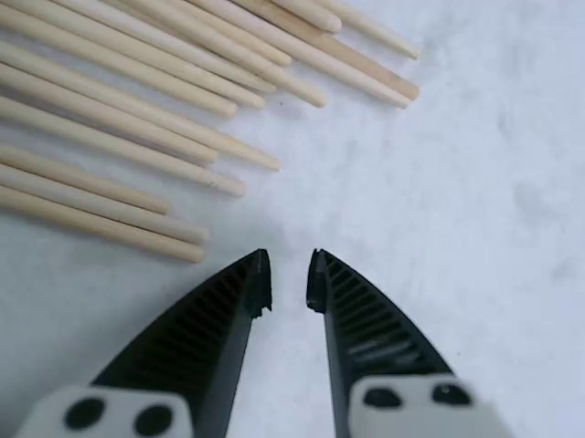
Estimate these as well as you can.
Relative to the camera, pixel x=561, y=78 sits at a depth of 181 mm.
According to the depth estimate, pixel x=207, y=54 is 137 mm from the camera.
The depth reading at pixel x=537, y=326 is 180 mm.
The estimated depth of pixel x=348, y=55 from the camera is 150 mm.
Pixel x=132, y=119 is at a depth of 130 mm.
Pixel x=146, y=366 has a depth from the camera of 87 mm.
